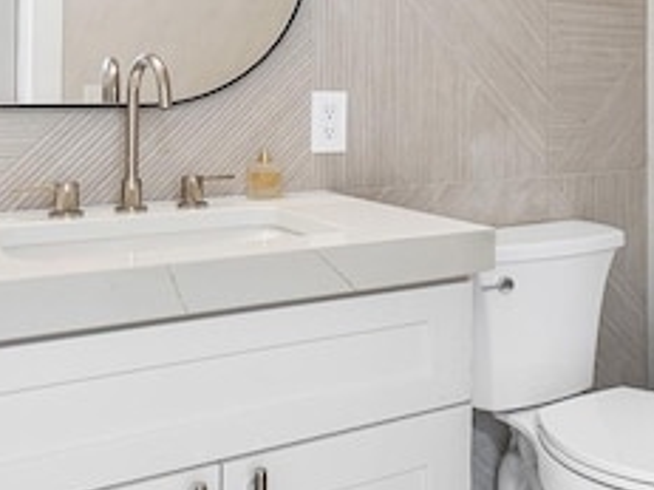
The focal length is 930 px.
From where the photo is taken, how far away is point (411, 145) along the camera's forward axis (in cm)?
201

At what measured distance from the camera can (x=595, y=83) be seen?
2.21 metres

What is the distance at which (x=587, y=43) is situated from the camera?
7.16 ft

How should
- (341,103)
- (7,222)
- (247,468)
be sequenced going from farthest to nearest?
(341,103) > (7,222) > (247,468)

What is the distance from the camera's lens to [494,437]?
218 centimetres

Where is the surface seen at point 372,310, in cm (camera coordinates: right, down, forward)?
(7, 9, 141)

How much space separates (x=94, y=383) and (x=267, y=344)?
8.9 inches

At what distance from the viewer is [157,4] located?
174 centimetres

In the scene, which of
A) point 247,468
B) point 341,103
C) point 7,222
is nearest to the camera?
point 247,468

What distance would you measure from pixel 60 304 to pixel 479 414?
1212 mm

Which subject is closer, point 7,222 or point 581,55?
point 7,222

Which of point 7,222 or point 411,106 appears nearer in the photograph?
point 7,222

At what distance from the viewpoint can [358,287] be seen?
54.1 inches

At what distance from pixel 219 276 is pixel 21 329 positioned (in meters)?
0.24

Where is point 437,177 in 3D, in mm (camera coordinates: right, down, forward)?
(248, -152, 2043)

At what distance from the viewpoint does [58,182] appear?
171 cm

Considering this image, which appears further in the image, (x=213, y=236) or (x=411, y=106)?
(x=411, y=106)

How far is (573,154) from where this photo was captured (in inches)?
86.5

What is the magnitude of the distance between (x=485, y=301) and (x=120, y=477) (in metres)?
0.81

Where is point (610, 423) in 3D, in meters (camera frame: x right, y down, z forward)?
(0.54, 0.33, 1.74)

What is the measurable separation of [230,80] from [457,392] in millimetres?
730

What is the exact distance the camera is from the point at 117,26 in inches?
67.4

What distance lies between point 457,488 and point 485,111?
89 centimetres
